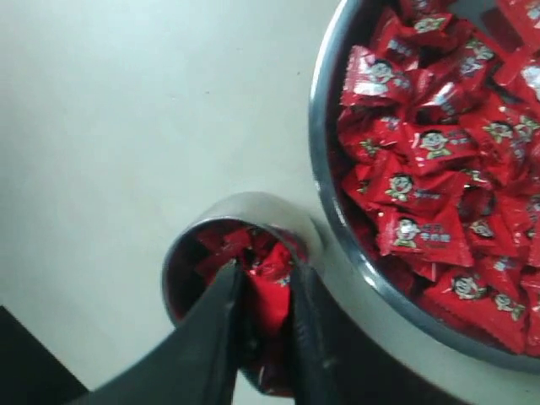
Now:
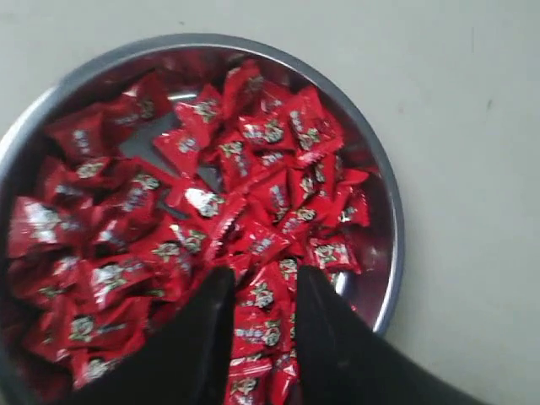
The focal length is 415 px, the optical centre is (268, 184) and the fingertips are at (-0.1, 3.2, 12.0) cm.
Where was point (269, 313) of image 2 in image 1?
out of view
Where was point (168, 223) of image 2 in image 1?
[495, 103]
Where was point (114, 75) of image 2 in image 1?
out of view
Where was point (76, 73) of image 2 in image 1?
out of view
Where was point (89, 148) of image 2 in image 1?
[426, 2]
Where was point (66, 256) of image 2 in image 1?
[388, 115]
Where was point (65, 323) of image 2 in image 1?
[383, 178]
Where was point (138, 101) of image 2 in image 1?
out of view
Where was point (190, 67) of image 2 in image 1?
out of view
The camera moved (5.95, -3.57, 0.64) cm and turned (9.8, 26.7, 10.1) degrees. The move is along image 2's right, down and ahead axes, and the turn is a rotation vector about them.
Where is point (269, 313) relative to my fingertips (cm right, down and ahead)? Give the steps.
Same point in image 1: out of view, so can't triangulate
Estimated depth ≈ 24.7 cm
Right of the camera = (x - centre x) * depth / focal length = (269 - 268) * 24.7 / 415 = 0.1 cm
Down from the camera = (y - centre y) * depth / focal length = (313 - 184) * 24.7 / 415 = 7.7 cm
Offset = (right, down, depth) - fingertips = (0.1, 7.7, 24.7) - (-0.1, 3.2, 12.0) = (0.2, 4.5, 12.7) cm
Between the fingers? no
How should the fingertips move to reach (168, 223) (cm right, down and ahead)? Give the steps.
Same point in image 1: (495, 103)
Lens distortion: small
Corrected for the turn = (495, 103) rotated by (-9.8, -26.7, -10.1) degrees = (272, 164)
Shift in x = 272 - 168 = 104 px
Pixels from centre = 272 - 268 = 4 px
Depth = (focal length * move right - pixels from centre * move ahead) / shift = (415 * 5.95 - 4 * 0.64) / 104 = (2469.25 - 2.56) / 104 = 2466.69 / 104 = 23.7 cm
Right of the camera = (x - centre x) * depth / focal length = (168 - 268) * 23.7 / 415 = -5.7 cm
Down from the camera = (y - centre y) * depth / focal length = (223 - 184) * 23.7 / 415 = 2.2 cm
Offset = (right, down, depth) - fingertips = (-5.7, 2.2, 23.7) - (-0.1, 3.2, 12.0) = (-5.6, -1.0, 11.7) cm
Between the fingers? no
